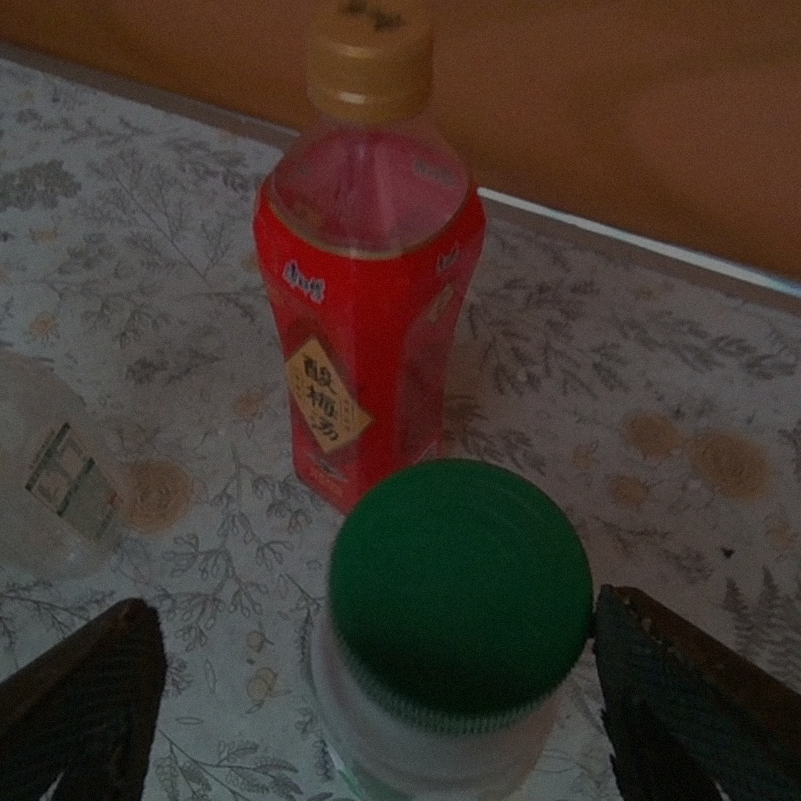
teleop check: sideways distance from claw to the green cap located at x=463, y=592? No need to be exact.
Right 12 mm
